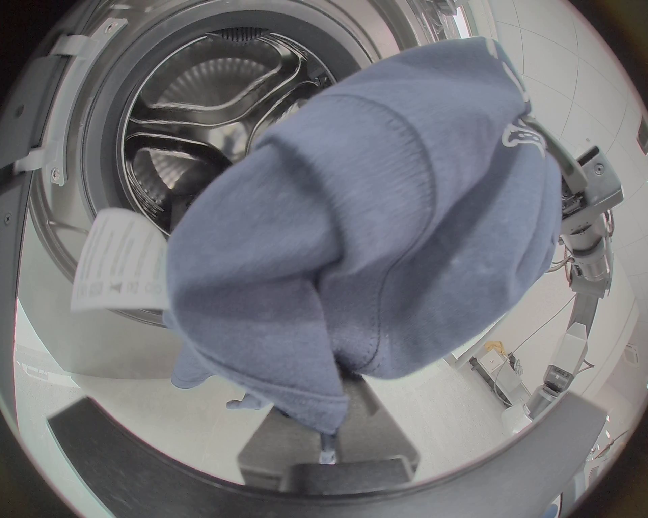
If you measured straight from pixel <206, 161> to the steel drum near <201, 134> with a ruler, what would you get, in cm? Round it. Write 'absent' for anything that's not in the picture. 6 cm
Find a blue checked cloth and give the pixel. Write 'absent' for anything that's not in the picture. absent
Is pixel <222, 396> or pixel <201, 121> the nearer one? pixel <201, 121>
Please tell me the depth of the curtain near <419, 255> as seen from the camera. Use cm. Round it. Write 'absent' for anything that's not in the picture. absent
